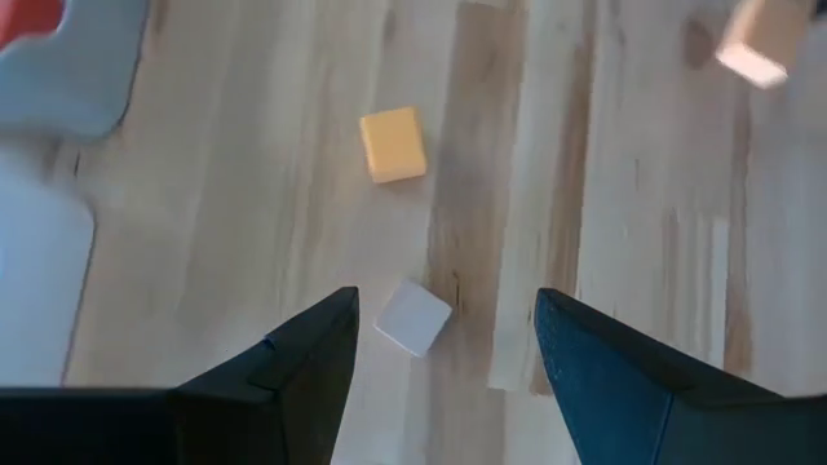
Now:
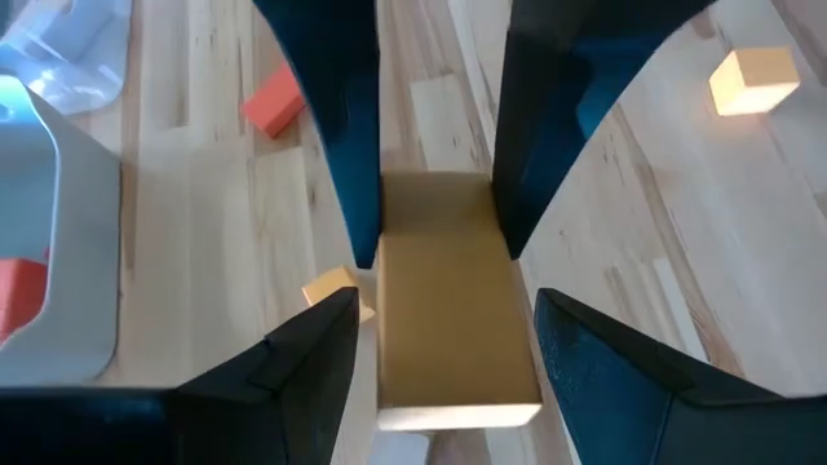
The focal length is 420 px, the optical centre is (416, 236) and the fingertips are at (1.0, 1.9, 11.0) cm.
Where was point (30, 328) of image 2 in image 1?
[36, 43]
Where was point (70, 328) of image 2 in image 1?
[80, 68]
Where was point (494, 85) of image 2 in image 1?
out of view
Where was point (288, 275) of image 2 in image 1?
[341, 103]
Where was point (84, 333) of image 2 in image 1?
[94, 82]
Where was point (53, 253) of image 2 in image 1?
out of view
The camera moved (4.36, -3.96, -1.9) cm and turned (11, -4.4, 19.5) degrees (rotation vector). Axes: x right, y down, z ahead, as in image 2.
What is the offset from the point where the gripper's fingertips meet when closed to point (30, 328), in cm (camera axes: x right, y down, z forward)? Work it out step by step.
In image 1: (36, 43)
Lens distortion: small
With the camera's turn undone = (36, 43) rotated by (-11, 4.4, -19.5) degrees = (78, 257)
Disparity in y = 257 - 328 = -71 px
Pixels from centre = 257 - 236 = 21 px
Depth = (focal length * move down - pixels from centre * move ahead) / disparity = (420 * (-3.96) - 21 * (-1.9)) / (-71) = (-1663.2 - (-39.9)) / (-71) = -1623.3 / (-71) = 22.9 cm
Right of the camera: about -21.4 cm
Down from the camera: about 5.1 cm
Offset = (right, down, depth) - fingertips = (-21.4, 5.1, 22.9) - (1.0, 1.9, 11.0) = (-22.4, 3.2, 11.9) cm
If I closed now, would that point be between the fingertips? no
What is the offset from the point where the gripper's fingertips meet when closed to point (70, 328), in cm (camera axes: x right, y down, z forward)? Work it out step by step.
In image 1: (80, 68)
Lens distortion: small
With the camera's turn undone = (80, 68) rotated by (-11, 4.4, -19.5) degrees = (118, 265)
Disparity in y = 265 - 328 = -63 px
Pixels from centre = 265 - 236 = 29 px
Depth = (focal length * move down - pixels from centre * move ahead) / disparity = (420 * (-3.96) - 29 * (-1.9)) / (-63) = (-1663.2 - (-55.1)) / (-63) = -1608.1 / (-63) = 25.5 cm
Right of the camera: about -21.3 cm
Down from the camera: about 5.7 cm
Offset = (right, down, depth) - fingertips = (-21.3, 5.7, 25.5) - (1.0, 1.9, 11.0) = (-22.3, 3.8, 14.5) cm
If I closed now, would that point be between the fingertips? no
